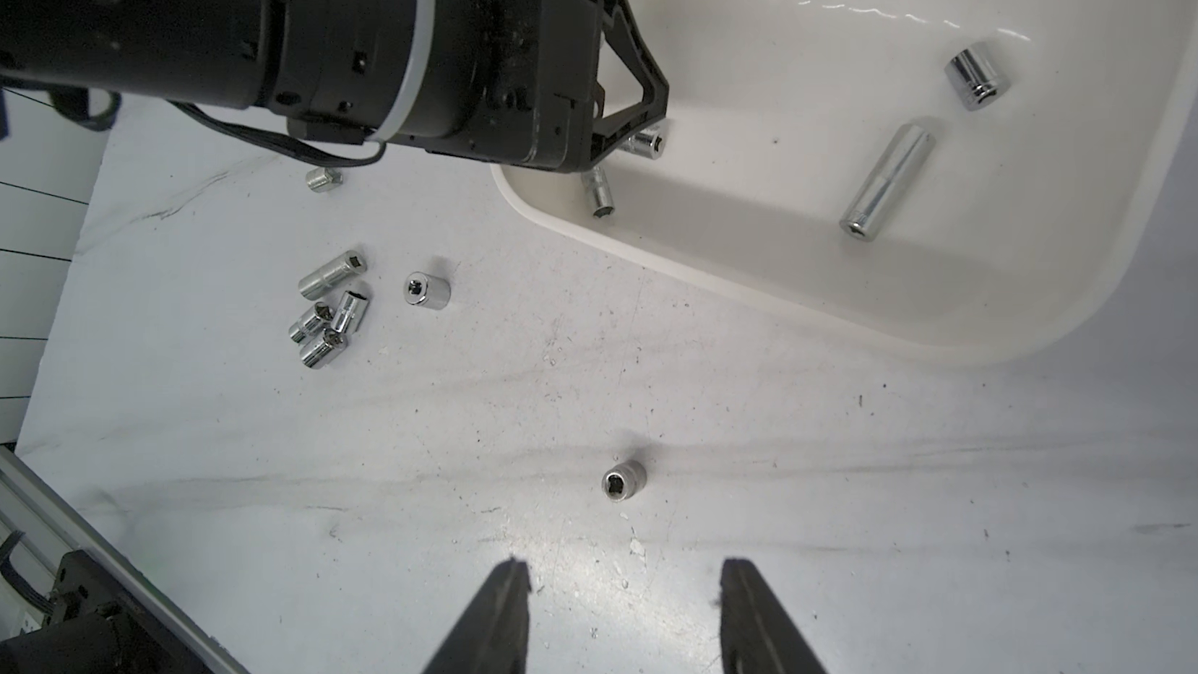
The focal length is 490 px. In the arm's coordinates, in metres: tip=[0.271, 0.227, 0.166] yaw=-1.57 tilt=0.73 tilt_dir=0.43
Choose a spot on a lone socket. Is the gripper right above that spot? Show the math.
Lone socket: pixel (626, 480)
Spot straight below the gripper: (737, 481)
Offset right in the image ≈ -0.049 m
Offset up in the image ≈ 0.001 m
Image right, in the arm's axes = (cos(yaw), sin(yaw)) = (cos(-1.57), sin(-1.57)) = (0.001, -1.000)
Image up, in the arm's axes = (-sin(yaw), cos(yaw)) = (1.000, 0.001)
Move = offset right · image right + offset up · image up = -0.049 · (0.001, -1.000) + 0.001 · (1.000, 0.001) = (0.001, 0.049) m
New position = tip + move = (0.271, 0.227) + (0.001, 0.049) = (0.272, 0.276) m
Distance to move = √(0.001² + 0.049²) = 0.049 m
Lined up (within 0.02 m)? 0.049 ≥ 0.02, so no
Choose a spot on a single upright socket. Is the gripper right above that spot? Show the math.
Single upright socket: pixel (427, 289)
Spot straight below the gripper: (737, 481)
Offset right in the image ≈ -0.181 m
Offset up in the image ≈ 0.097 m
Image right, in the arm's axes = (cos(yaw), sin(yaw)) = (cos(-1.57), sin(-1.57)) = (0.001, -1.000)
Image up, in the arm's axes = (-sin(yaw), cos(yaw)) = (1.000, 0.001)
Move = offset right · image right + offset up · image up = -0.181 · (0.001, -1.000) + 0.097 · (1.000, 0.001) = (0.097, 0.181) m
New position = tip + move = (0.271, 0.227) + (0.097, 0.181) = (0.368, 0.408) m
Distance to move = √(0.097² + 0.181²) = 0.205 m
Lined up (within 0.02 m)? 0.205 ≥ 0.02, so no
